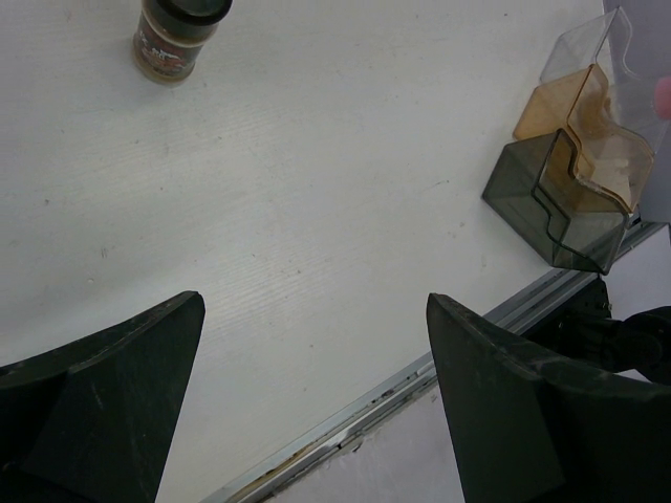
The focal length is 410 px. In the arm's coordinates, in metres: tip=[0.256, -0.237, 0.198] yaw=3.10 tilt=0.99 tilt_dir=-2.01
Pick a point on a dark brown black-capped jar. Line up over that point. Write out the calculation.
Dark brown black-capped jar: at (173, 31)
Going straight down, the gripper lands at: (198, 277)
Gap right in the picture: about -0.033 m
Gap up in the picture: about 0.131 m
Picture right, in the arm's axes = (cos(yaw), sin(yaw)) = (cos(3.10), sin(3.10)) = (-0.999, 0.042)
Picture up, in the arm's axes = (-sin(yaw), cos(yaw)) = (-0.042, -0.999)
Move = gap right * picture right + gap up * picture up = -0.033 * (-0.999, 0.042) + 0.131 * (-0.042, -0.999) = (0.027, -0.132) m
New position = tip + move = (0.256, -0.237) + (0.027, -0.132) = (0.283, -0.369) m
Length of the move = sqrt(0.027^2 + (-0.132)^2) = 0.135 m
Lined up before the move (within 0.02 m)? 0.135 >= 0.02, so no
